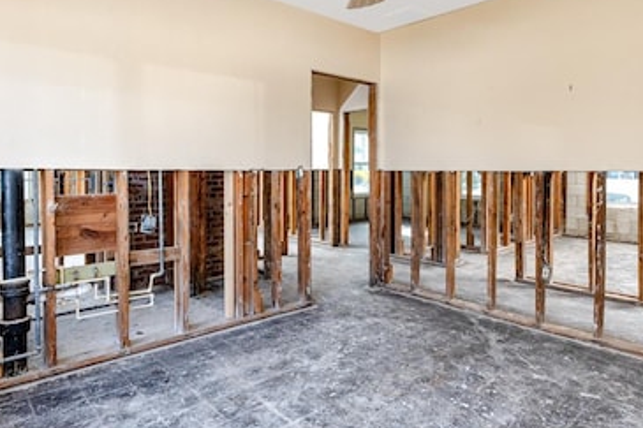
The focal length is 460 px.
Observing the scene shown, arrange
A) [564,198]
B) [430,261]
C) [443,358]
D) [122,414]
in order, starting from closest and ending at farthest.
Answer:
1. [122,414]
2. [443,358]
3. [430,261]
4. [564,198]

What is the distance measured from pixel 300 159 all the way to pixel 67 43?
86.1 inches

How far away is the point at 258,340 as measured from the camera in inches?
149

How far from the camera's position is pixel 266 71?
4264mm

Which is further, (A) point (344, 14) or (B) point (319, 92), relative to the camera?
(B) point (319, 92)

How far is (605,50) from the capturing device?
138 inches

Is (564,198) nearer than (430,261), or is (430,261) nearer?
(430,261)

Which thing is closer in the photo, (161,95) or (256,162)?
(161,95)

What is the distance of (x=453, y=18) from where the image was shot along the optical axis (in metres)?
4.49

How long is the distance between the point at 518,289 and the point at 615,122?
228cm

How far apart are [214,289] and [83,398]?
2.36 m

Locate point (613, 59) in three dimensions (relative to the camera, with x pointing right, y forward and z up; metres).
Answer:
(2.30, 3.48, 1.22)

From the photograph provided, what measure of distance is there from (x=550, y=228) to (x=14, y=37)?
4555 millimetres

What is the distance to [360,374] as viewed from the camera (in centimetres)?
316

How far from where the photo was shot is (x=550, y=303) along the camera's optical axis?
4642 millimetres

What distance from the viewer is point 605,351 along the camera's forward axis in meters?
3.49

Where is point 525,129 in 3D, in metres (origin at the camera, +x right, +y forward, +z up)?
(1.86, 4.09, 0.77)

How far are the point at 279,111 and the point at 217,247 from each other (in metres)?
1.85

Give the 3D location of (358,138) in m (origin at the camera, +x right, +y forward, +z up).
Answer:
(0.83, 10.09, 1.69)

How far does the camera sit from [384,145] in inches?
211

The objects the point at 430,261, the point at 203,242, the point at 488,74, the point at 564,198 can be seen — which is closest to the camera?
the point at 488,74

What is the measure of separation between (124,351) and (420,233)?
10.3ft

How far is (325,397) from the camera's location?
286 centimetres
